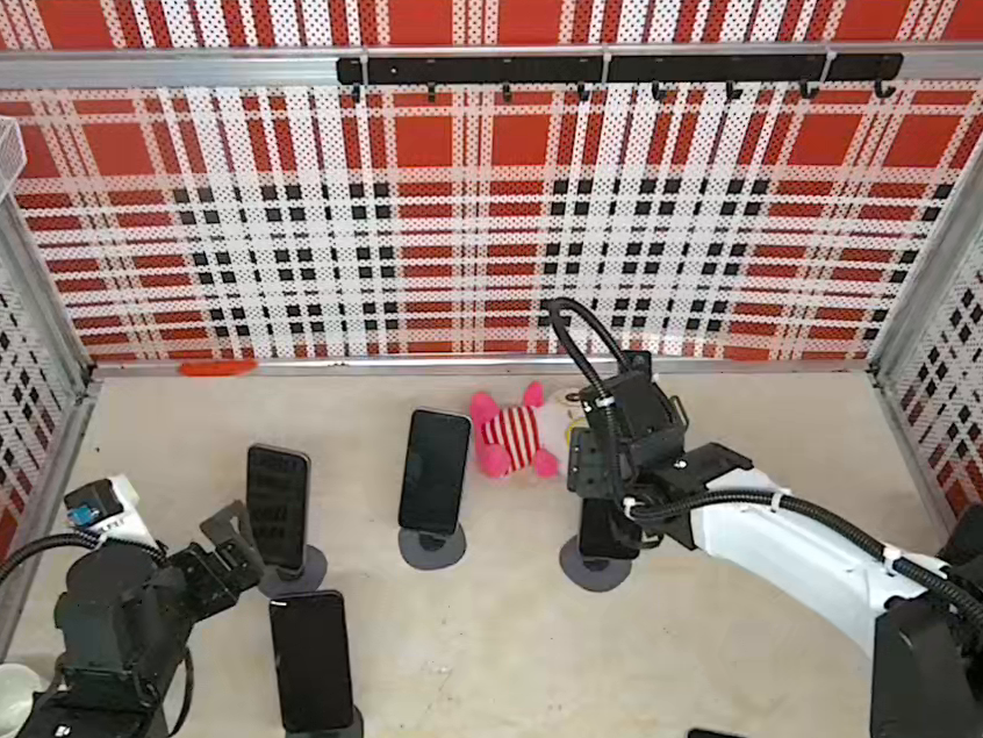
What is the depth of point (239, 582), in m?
0.71
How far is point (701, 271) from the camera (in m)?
1.18
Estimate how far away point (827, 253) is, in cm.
114.2
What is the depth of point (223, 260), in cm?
114.6
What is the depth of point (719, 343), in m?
1.26
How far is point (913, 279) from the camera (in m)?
1.16
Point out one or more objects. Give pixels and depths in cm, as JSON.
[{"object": "black phone", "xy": [279, 479], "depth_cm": 92.4}, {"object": "grey phone stand", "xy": [421, 549], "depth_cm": 103.8}, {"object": "grey phone stand", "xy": [310, 579], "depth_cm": 101.3}, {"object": "grey phone stand", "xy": [596, 573], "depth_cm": 101.8}, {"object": "black phone", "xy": [437, 451], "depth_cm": 94.6}]
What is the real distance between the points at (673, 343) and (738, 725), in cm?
58.9
